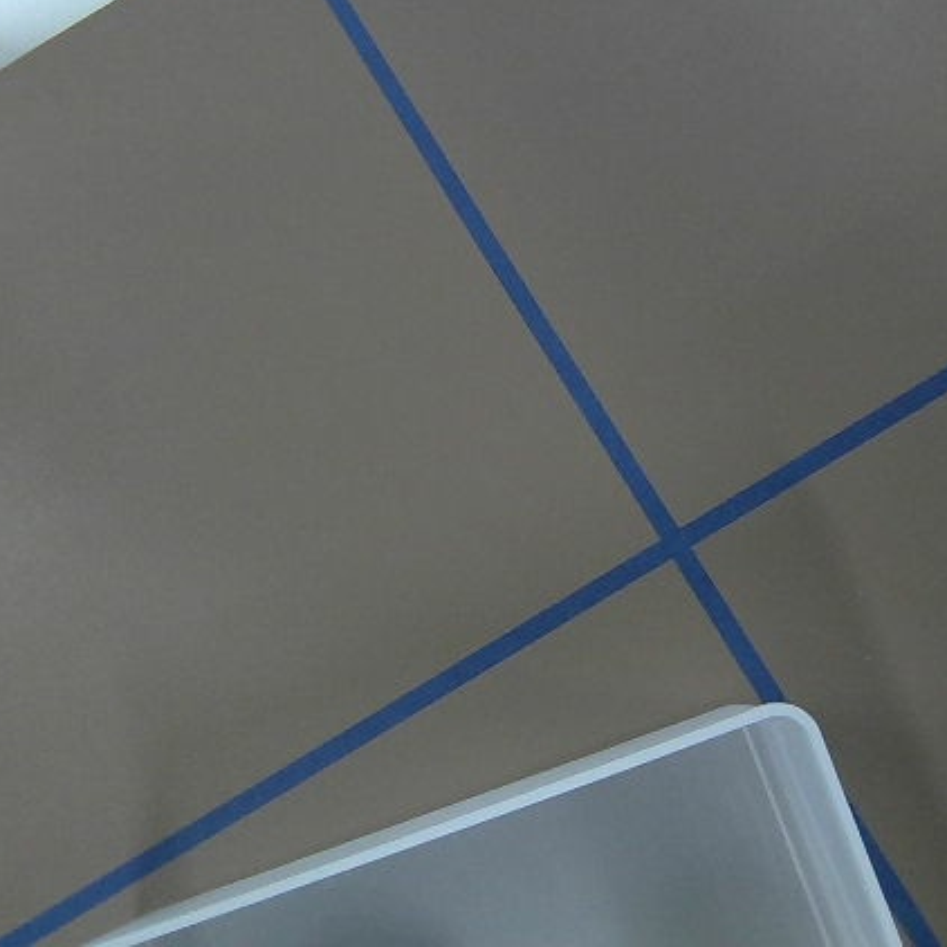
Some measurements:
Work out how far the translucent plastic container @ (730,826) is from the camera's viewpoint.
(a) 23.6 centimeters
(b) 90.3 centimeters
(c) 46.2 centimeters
c
